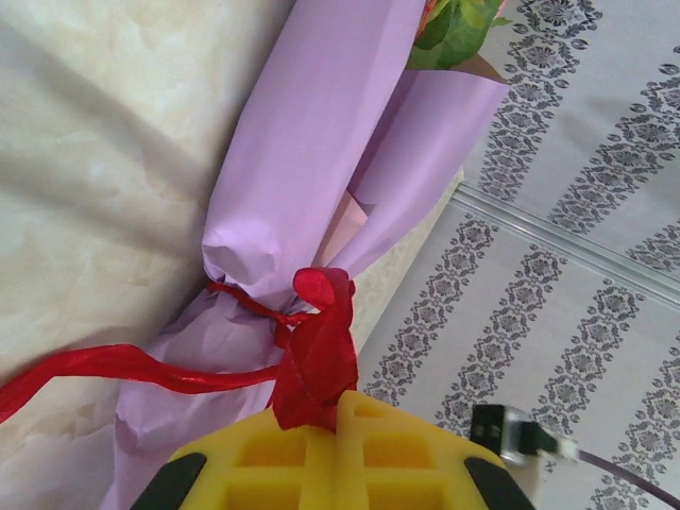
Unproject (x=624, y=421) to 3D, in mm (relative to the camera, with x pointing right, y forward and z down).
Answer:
(482, 684, 269)

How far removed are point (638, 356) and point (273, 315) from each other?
75.0 centimetres

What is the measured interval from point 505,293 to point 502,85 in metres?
0.650

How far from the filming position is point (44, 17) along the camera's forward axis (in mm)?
107

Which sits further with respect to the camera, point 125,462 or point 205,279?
point 205,279

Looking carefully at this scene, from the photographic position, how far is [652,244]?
0.631m

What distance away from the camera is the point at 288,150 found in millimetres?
169

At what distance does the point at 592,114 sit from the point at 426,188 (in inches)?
14.84

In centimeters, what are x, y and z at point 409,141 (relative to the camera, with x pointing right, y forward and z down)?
(3.5, 18.9, -5.3)

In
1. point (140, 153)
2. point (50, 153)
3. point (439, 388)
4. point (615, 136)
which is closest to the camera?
point (50, 153)

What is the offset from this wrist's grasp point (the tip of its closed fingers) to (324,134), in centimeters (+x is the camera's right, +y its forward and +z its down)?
(-0.4, 7.1, -8.3)

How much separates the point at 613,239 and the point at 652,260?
0.068 meters

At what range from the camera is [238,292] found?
0.644ft

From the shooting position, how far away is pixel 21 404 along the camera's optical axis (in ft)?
0.506

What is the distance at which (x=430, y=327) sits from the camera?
0.791m

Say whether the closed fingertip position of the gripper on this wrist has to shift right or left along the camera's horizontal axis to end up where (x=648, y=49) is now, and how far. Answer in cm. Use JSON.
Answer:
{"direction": "right", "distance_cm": 27.1}

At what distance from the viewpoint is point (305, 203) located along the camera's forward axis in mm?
176

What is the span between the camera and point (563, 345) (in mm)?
732

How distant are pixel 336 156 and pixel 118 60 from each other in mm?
81

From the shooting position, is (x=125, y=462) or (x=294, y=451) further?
(x=125, y=462)

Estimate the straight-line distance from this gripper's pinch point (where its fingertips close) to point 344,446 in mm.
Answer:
27

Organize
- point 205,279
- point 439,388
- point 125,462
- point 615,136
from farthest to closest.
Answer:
point 439,388
point 615,136
point 205,279
point 125,462

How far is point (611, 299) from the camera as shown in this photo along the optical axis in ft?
2.390

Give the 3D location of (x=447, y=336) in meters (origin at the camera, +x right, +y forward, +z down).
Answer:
(0.215, 0.781, 0.145)

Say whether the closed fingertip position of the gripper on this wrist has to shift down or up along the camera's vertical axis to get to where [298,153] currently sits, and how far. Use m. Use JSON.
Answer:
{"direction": "up", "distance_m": 0.077}

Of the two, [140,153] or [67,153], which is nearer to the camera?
[67,153]

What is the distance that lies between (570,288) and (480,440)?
53.9 centimetres
